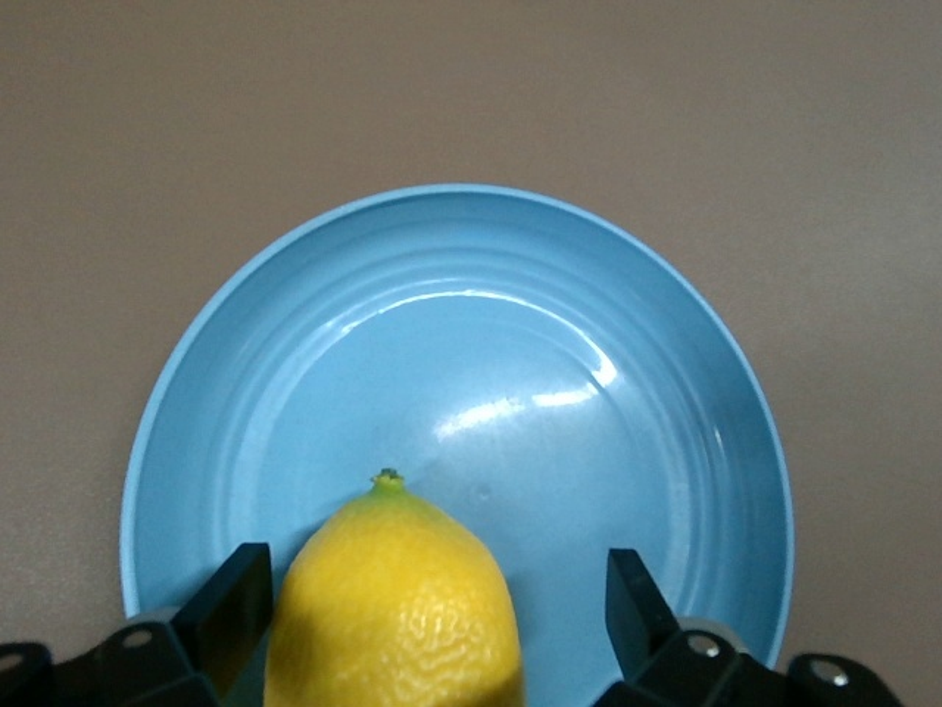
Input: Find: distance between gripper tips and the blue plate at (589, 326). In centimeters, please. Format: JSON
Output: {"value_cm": 9.6}
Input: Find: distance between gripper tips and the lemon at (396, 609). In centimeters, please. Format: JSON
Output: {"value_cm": 4.5}
